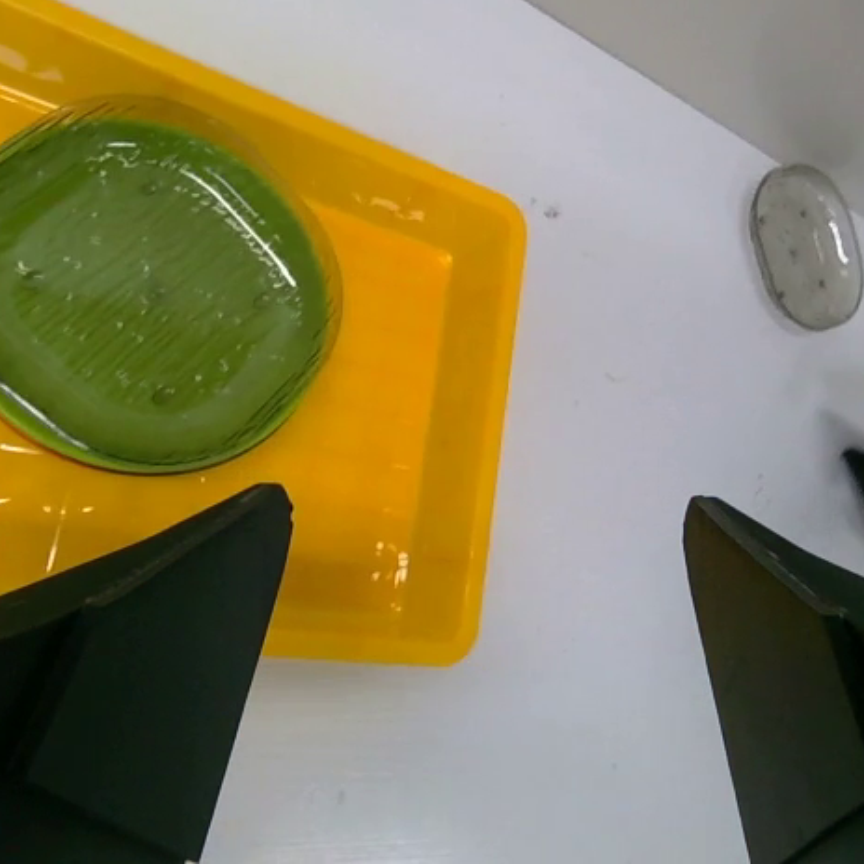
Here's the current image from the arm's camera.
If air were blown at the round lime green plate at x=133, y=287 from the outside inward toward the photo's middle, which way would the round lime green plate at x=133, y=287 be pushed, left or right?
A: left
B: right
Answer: B
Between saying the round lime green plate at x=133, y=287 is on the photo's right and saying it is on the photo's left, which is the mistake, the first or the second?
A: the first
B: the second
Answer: A
